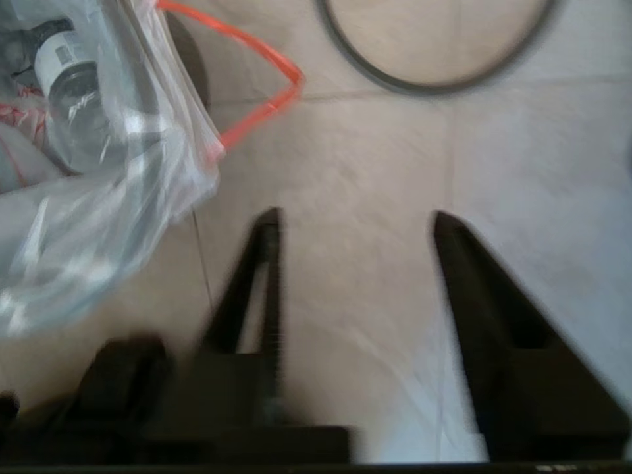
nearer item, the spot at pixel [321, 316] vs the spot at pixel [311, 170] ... spot at pixel [311, 170]
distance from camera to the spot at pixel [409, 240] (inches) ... 20.7
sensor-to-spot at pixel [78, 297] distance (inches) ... 10.2
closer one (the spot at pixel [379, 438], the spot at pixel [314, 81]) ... spot at pixel [314, 81]
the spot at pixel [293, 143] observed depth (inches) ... 18.9
